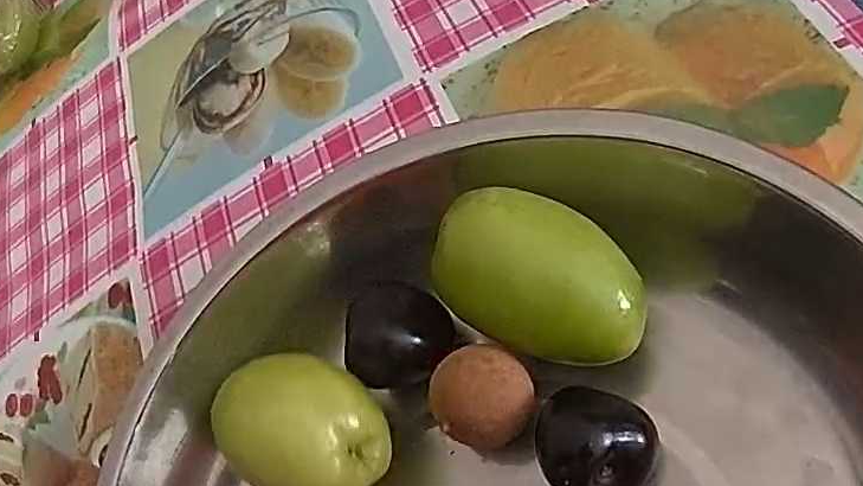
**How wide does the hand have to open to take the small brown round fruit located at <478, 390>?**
1.0 in

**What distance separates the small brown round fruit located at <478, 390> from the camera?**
6.4 in

